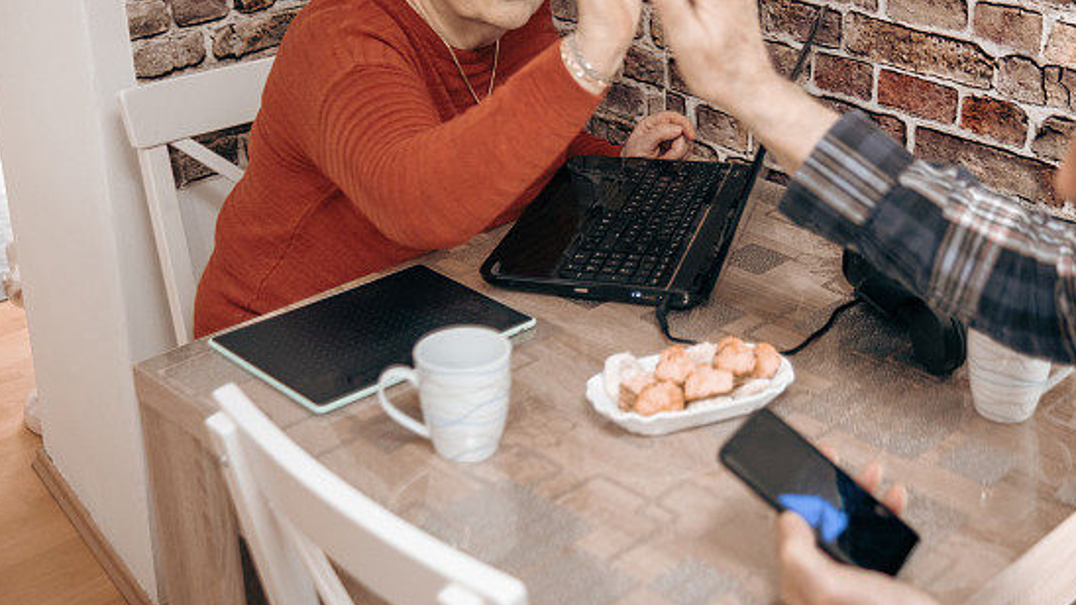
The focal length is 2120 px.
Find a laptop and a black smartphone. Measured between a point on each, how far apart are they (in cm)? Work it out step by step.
Laptop: pixel (633, 228), depth ≈ 212.2 cm
Black smartphone: pixel (817, 494), depth ≈ 164.4 cm
Difference across the image ≈ 26.1 cm
Depth difference = 212.2 - 164.4 = 47.8 cm
Distance = √(difference across the image² + depth difference²) = √(26.1² + 47.8²) = 54.5 cm
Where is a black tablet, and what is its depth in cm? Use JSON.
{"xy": [358, 336], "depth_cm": 192.2}
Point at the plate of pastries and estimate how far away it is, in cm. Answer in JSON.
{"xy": [688, 385], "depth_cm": 181.5}
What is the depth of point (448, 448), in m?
1.75
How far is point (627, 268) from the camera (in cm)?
204.3
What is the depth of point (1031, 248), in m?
1.76
